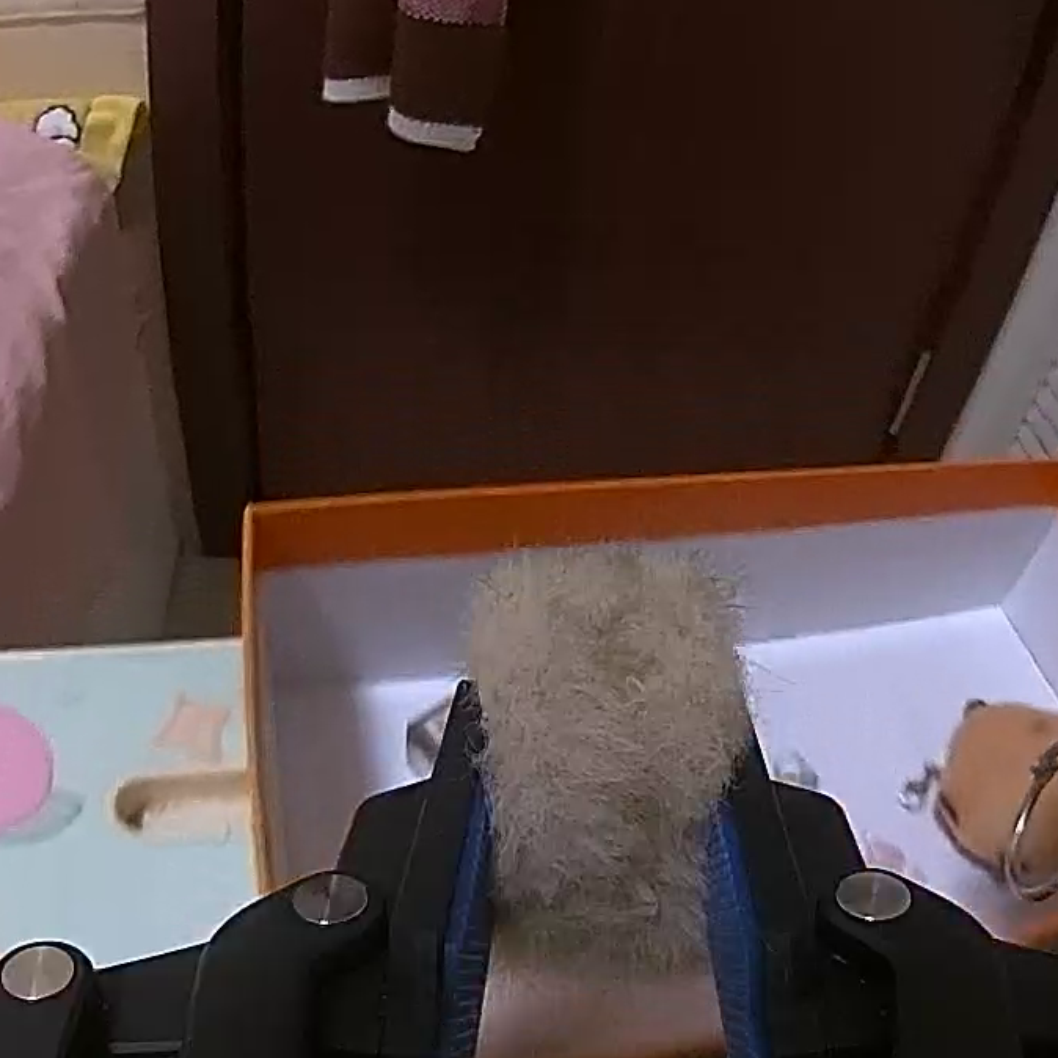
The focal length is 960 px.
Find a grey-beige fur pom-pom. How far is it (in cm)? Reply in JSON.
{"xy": [608, 675], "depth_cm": 9.8}
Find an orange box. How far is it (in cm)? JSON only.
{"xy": [895, 597], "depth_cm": 28.4}
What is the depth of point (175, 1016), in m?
0.067
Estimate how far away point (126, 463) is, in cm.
71.5
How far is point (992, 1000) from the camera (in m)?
0.062
